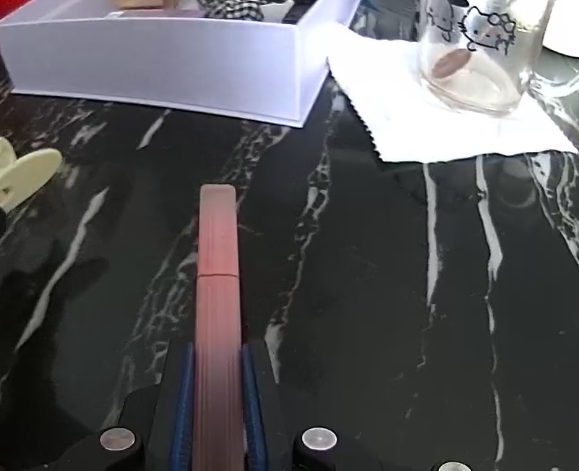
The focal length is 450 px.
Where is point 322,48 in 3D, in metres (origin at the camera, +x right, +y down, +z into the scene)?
(0.023, -0.112, 0.253)

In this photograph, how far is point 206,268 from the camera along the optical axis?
13.7cm

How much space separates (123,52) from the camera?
0.229 metres

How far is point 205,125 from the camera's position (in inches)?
9.42

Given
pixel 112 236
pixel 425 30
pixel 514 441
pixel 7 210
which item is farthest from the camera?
pixel 425 30

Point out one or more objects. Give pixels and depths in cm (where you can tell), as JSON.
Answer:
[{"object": "pink tube", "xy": [219, 320], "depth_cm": 12.6}, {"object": "white napkin", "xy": [457, 128], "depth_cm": 23.6}, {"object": "glass mug", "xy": [486, 12]}]

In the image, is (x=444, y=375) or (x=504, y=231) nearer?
(x=444, y=375)

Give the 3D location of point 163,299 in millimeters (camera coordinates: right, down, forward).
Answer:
(-48, 25, 166)

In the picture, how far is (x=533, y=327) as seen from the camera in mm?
158

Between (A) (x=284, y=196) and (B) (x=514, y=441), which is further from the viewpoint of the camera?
(A) (x=284, y=196)

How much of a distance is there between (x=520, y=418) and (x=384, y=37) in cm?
28.4

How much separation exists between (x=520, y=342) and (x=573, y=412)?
0.037 m

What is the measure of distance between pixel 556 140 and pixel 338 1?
0.542ft

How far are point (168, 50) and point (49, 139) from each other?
0.298 ft

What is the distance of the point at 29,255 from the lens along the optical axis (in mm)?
178

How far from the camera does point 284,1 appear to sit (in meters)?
0.299

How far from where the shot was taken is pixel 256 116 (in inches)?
9.46

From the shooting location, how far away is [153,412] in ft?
0.270
